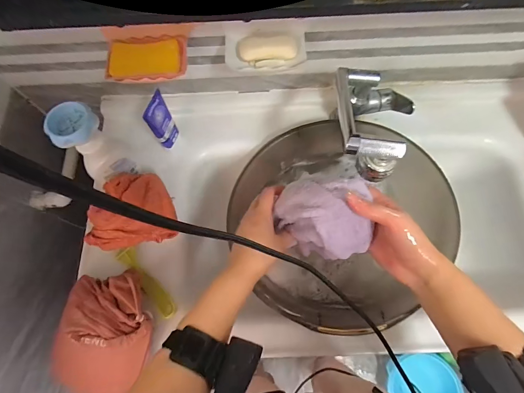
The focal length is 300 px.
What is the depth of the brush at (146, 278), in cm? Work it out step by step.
Edges: (121, 250), (173, 315)
Real size across the line of sight ≈ 14.5 cm
Size in the image = √((173 - 121)² + (315 - 250)²) = 83 px
Depth = focal length × real size / size in the image = 300 × 14.5 / 83 = 52.4 cm
